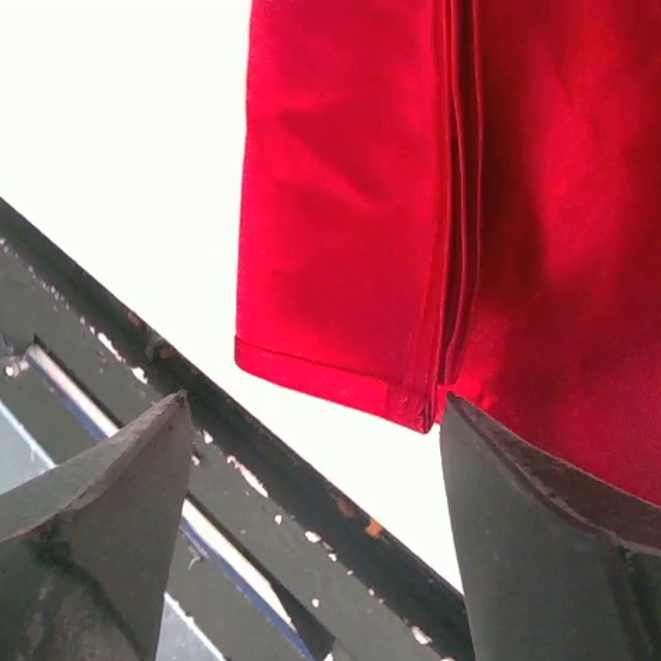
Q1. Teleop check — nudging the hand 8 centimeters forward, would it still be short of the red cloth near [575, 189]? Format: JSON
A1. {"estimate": false}

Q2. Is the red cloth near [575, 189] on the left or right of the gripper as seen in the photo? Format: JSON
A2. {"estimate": "right"}

